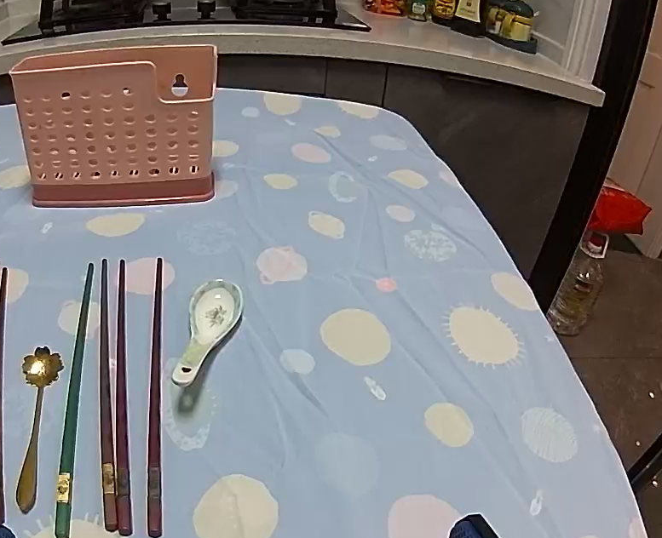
Compare the depth of point 555,131 and point 480,329. Which is farther? Answer in a sentence.

Point 555,131 is farther.

Compare the depth of point 163,231 and point 648,152. Which is farther? Answer in a sentence.

Point 648,152 is farther.

Compare the depth of point 434,278 and point 7,7. Which is farther? Answer in a sentence.

Point 7,7 is farther.

From where this photo was taken, how far away is point 414,234? Answer in a sentence.

It's 0.506 metres away.

